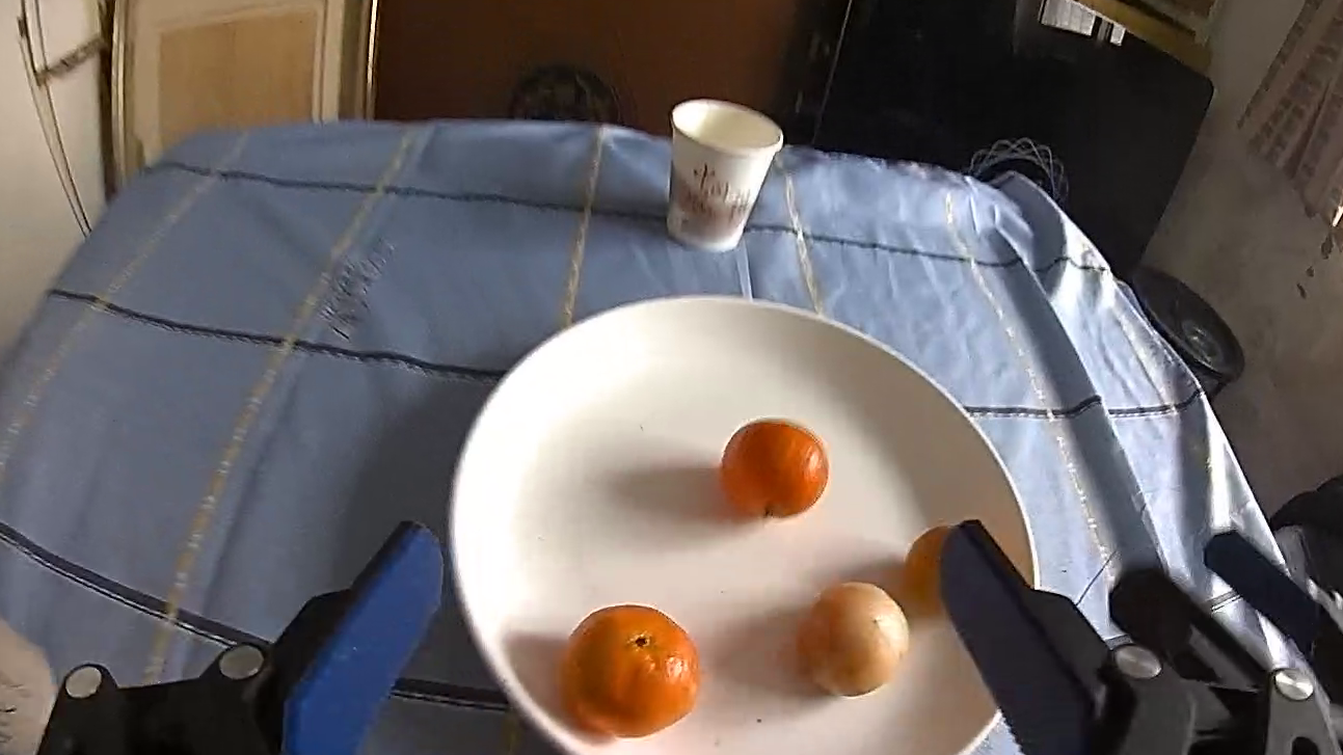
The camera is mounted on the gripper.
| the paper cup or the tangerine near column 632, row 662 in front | The tangerine |
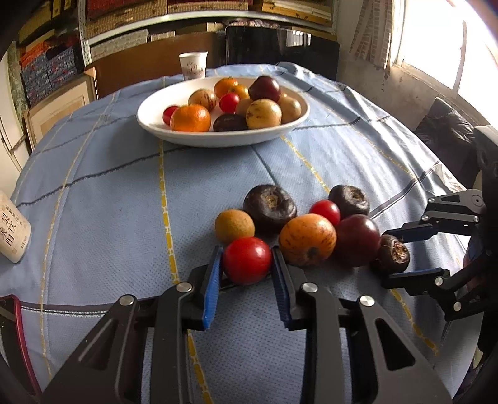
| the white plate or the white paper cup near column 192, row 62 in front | The white plate |
